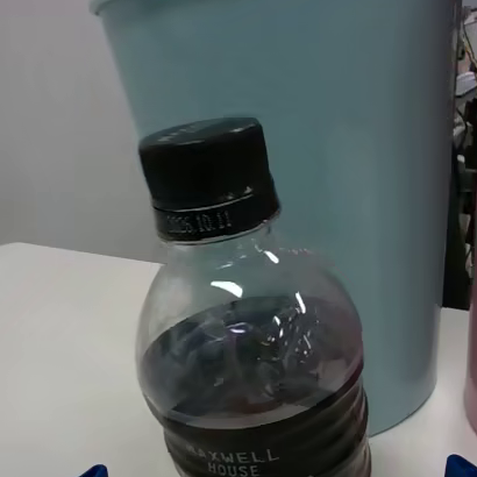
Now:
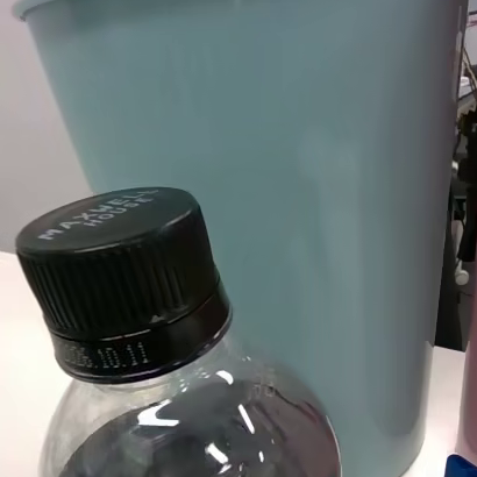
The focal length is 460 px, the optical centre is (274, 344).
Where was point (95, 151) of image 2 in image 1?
[151, 119]
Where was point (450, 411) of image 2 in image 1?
[458, 359]
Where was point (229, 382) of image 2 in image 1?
[276, 262]
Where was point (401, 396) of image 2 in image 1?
[411, 332]
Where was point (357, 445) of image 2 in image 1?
[374, 376]
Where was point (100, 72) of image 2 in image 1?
[160, 51]
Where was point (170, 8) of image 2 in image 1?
out of view
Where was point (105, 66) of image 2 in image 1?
[164, 46]
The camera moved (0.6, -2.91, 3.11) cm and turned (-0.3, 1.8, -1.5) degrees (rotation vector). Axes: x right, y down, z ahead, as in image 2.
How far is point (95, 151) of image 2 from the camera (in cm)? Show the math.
Same point in image 1: (151, 119)
Lens distortion: small
With the camera's turn undone = (151, 119) rotated by (0.3, -1.8, 1.5) degrees = (141, 111)
Parallax in x = 141 - 95 = 46 px
Pixels from centre = 141 - 274 = -133 px
Depth = (focal length × move right - pixels from centre × move ahead) / parallax = (460 × 0.6 - (-133) × 3.11) / 46 = (276 - (-413.63)) / 46 = 689.63 / 46 = 15.0 cm
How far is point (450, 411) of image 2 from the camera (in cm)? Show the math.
Same point in image 1: (458, 359)
Lens distortion: small
With the camera's turn undone = (458, 359) rotated by (0.3, -1.8, 1.5) degrees = (441, 361)
Parallax in y = 361 - 411 = -50 px
Pixels from centre = 361 - 344 = 17 px
Depth = (focal length × move down - pixels from centre × move ahead) / parallax = (460 × (-2.91) - 17 × 3.11) / (-50) = (-1338.6 - 52.87) / (-50) = -1391.47 / (-50) = 27.8 cm
